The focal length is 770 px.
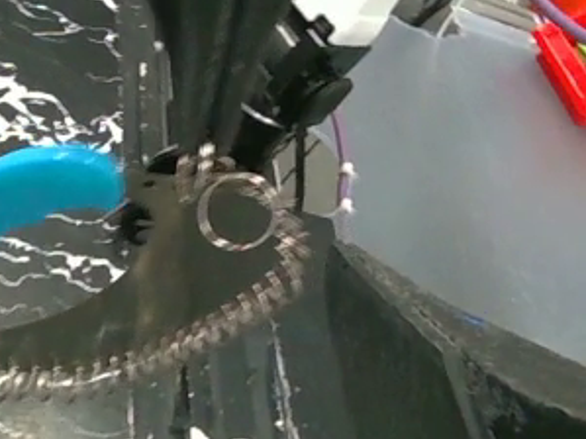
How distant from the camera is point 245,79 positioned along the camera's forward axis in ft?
0.635

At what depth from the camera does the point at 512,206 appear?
2.398ft

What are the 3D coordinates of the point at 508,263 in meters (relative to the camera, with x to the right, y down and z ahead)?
(0.175, 0.035, 0.679)

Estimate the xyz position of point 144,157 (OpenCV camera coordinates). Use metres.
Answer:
(-0.105, -0.043, 0.535)

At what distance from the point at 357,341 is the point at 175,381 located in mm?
345

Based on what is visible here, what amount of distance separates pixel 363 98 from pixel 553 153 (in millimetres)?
230

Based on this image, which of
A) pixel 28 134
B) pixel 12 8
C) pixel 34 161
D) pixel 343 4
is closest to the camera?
pixel 34 161

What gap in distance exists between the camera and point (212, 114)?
200mm

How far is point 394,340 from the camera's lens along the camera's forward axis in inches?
4.41

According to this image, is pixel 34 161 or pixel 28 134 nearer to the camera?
pixel 34 161

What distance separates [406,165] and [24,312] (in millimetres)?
373

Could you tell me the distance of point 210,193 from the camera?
218 millimetres

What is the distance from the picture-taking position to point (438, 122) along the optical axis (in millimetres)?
746

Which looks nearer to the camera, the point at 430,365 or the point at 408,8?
the point at 430,365

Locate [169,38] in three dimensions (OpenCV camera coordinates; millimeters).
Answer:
(-33, -49, 202)

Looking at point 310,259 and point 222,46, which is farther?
point 310,259

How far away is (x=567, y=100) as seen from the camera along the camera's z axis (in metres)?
0.879

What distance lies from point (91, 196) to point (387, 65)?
58.1cm

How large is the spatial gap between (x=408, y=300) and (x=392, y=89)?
64.6 cm

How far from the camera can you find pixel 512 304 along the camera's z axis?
2.138ft

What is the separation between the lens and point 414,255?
622 mm

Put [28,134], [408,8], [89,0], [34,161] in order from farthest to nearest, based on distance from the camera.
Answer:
[408,8] > [89,0] > [28,134] > [34,161]

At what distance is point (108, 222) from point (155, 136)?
0.092 m
